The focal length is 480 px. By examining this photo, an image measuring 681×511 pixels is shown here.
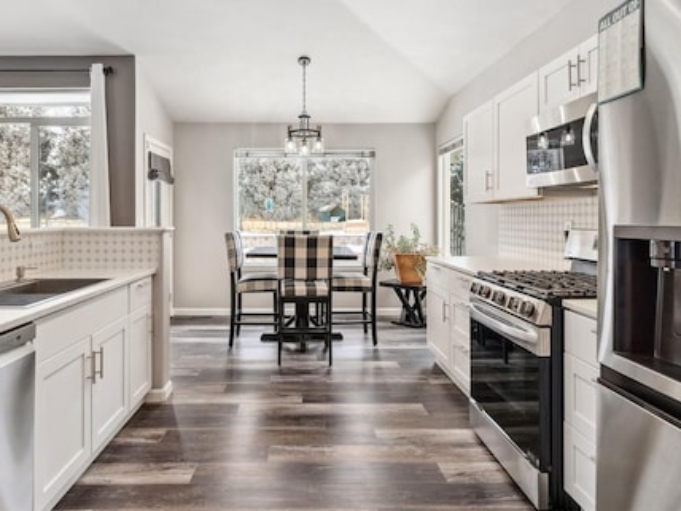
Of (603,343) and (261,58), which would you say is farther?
(261,58)

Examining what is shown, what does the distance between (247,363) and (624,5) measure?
346 cm

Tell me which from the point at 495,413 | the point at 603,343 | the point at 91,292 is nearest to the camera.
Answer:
the point at 603,343

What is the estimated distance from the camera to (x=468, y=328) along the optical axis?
3.03 meters

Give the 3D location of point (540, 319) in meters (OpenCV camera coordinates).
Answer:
(0.78, 0.25, 2.04)

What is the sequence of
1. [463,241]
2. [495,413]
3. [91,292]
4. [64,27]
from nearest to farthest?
[91,292]
[495,413]
[64,27]
[463,241]

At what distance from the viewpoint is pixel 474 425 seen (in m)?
2.80

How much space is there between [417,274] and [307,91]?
2.29 meters

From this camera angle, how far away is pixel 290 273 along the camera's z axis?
14.0 feet

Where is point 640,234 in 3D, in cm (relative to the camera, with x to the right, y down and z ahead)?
(69, -5, 119)

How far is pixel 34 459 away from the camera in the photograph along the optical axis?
5.51ft

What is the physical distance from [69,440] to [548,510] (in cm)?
198

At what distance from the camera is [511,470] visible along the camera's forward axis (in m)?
2.32

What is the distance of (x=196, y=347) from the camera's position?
4403 mm

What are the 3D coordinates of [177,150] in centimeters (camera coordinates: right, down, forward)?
(-200, -128, 567)

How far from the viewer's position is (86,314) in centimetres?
209

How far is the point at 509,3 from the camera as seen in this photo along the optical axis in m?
3.20

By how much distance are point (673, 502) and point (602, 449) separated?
28cm

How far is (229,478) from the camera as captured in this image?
2.25 meters

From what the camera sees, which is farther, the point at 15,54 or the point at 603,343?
the point at 15,54

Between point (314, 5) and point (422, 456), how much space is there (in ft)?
11.0

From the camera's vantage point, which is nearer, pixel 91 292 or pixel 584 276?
pixel 91 292

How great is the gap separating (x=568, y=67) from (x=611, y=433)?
5.94ft
